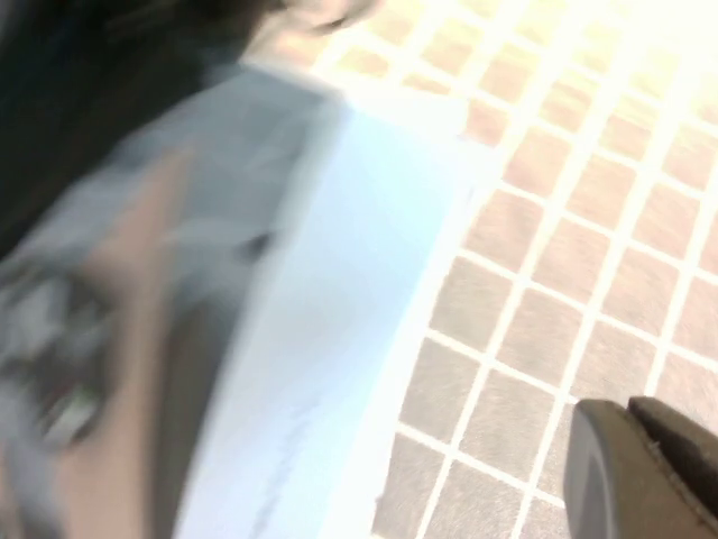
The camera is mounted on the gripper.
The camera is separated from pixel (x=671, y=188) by 425 mm.
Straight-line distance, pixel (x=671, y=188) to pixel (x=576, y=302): 107 mm.
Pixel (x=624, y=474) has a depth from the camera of 85 mm.
